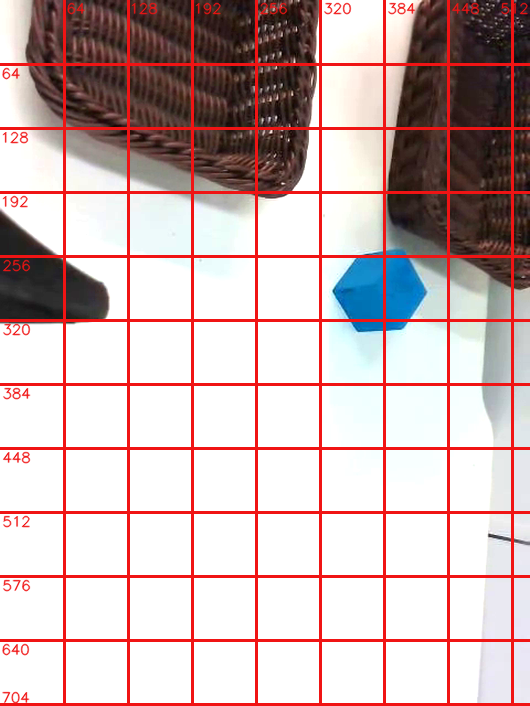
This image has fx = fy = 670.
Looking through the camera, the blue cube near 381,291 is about 53.9 cm away.
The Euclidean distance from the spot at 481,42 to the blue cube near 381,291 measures 34.5 cm.
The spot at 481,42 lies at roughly 70.2 cm from the camera.
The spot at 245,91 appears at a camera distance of 48.2 cm.
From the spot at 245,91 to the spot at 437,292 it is 30.0 cm.
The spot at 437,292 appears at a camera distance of 67.4 cm.
